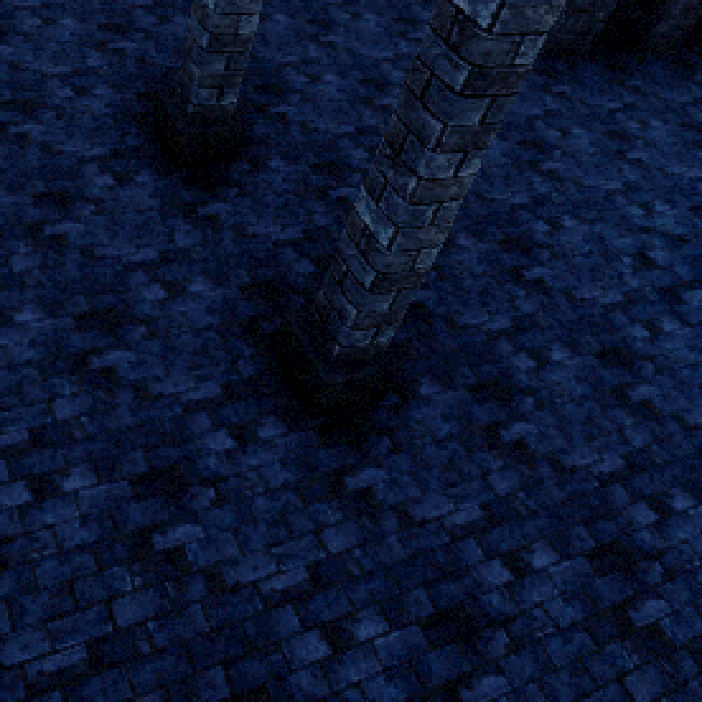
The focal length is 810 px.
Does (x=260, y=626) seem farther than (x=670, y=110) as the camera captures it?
No

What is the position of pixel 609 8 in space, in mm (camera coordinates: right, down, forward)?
(3743, -5041, 11834)

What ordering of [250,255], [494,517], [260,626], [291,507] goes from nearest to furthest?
[260,626] < [291,507] < [494,517] < [250,255]

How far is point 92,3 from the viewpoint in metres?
9.49

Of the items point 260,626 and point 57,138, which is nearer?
point 260,626

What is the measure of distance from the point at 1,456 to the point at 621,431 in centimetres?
507

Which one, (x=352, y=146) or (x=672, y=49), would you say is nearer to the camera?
(x=352, y=146)

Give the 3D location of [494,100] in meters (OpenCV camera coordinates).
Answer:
(0.82, -1.46, 4.66)

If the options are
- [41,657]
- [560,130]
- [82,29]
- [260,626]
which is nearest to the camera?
[41,657]

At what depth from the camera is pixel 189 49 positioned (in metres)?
7.27

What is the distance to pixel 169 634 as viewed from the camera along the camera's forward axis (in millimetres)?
5233

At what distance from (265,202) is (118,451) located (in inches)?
127

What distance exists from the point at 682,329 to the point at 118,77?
6.50m

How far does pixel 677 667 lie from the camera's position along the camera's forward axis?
6.32 meters

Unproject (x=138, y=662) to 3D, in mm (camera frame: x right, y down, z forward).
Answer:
(-1281, 1777, 5075)

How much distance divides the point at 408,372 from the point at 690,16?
30.5 feet

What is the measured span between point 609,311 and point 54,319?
538 centimetres

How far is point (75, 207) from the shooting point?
7162mm

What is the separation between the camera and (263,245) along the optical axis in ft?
25.0

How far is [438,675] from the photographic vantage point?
18.7ft

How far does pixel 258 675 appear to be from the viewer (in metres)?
5.28

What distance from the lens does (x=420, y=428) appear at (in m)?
6.87

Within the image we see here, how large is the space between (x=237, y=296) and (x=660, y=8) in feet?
30.3
